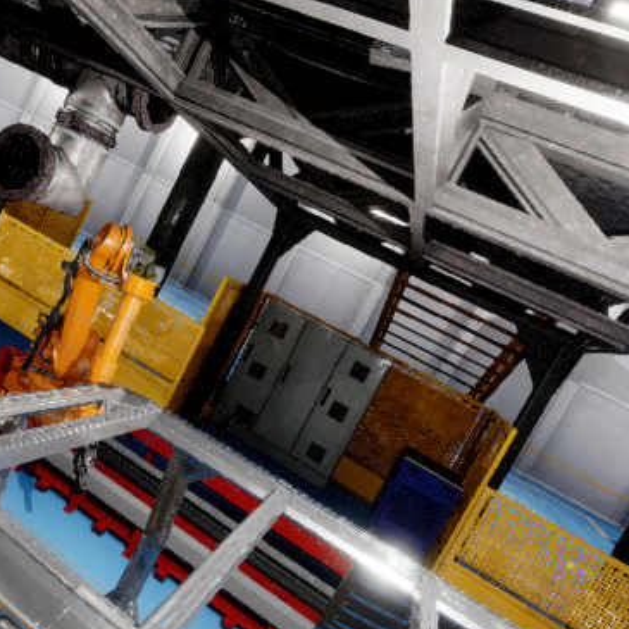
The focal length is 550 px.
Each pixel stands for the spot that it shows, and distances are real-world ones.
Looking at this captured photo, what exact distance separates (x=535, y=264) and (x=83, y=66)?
224 inches

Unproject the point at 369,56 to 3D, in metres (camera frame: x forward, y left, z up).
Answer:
(3.70, -0.33, 1.69)

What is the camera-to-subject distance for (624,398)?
855 inches

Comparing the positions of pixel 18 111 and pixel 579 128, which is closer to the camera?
pixel 579 128

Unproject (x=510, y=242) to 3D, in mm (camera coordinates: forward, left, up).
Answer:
(3475, -1138, 430)

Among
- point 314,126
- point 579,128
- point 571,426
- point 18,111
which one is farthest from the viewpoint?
point 18,111

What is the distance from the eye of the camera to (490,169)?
490 cm

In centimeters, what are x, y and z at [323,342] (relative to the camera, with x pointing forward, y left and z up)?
(852, -7, -42)

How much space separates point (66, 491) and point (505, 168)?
13.9ft

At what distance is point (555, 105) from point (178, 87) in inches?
97.9

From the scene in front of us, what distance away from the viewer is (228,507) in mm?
6182

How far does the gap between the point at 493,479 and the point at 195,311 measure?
14.6 m

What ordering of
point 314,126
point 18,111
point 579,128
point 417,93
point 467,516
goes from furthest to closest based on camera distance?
point 18,111
point 467,516
point 314,126
point 579,128
point 417,93

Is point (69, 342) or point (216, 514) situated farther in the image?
point (216, 514)

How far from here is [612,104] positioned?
5.05 feet

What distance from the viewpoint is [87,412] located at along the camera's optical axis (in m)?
3.99

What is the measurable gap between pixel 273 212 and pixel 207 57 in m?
20.6

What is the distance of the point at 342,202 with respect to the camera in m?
5.76

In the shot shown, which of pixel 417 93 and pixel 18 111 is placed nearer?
pixel 417 93

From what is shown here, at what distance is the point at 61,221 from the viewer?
9611 millimetres

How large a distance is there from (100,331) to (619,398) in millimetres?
20007

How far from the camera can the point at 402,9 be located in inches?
65.5

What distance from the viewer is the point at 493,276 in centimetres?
551
